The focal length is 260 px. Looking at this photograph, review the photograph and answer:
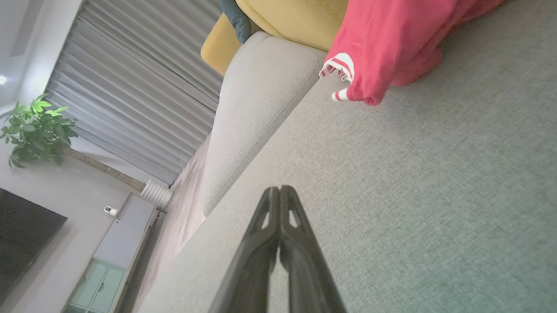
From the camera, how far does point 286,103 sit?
2.075ft

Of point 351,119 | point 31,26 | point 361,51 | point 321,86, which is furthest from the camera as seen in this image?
point 31,26

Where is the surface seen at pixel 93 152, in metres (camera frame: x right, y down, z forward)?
(-2.575, -0.053, 3.611)

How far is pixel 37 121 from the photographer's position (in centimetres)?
280.1

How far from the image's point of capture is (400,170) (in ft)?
0.603

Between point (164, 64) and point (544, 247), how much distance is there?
4.066 m

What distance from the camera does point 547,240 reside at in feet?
0.356

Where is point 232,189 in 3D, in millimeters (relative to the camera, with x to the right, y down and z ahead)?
(-81, 59, 463)

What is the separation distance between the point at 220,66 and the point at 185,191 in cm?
145.8

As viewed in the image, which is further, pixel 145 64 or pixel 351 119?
pixel 145 64

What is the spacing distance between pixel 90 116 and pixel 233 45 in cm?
247.5

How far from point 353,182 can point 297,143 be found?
0.130 metres

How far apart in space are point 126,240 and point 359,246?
300.2cm

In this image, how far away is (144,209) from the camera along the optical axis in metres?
3.121

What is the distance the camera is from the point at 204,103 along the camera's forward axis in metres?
3.881

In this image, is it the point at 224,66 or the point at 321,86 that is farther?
the point at 224,66

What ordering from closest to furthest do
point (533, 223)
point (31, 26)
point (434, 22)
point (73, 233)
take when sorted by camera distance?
1. point (533, 223)
2. point (434, 22)
3. point (73, 233)
4. point (31, 26)

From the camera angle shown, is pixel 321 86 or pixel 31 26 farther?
pixel 31 26

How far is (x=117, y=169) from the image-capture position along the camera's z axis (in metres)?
3.657

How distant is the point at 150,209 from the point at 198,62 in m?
2.046

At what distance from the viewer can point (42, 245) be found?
2.212 m

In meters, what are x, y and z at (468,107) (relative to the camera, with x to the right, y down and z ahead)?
(0.122, -0.031, 0.169)

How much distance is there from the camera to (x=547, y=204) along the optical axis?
115 millimetres
